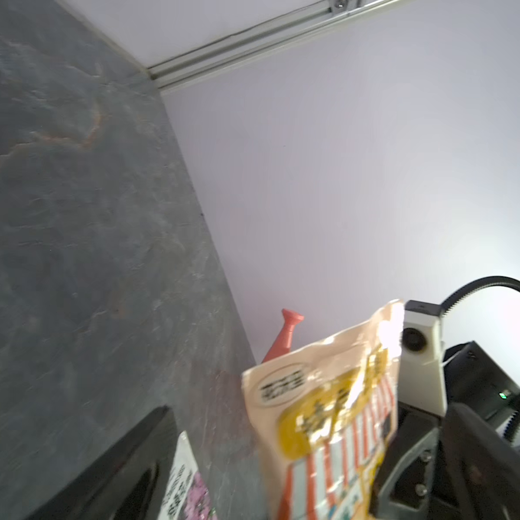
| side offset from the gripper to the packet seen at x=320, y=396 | right: 0.3 in |
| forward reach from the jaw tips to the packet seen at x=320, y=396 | 1.0 in |
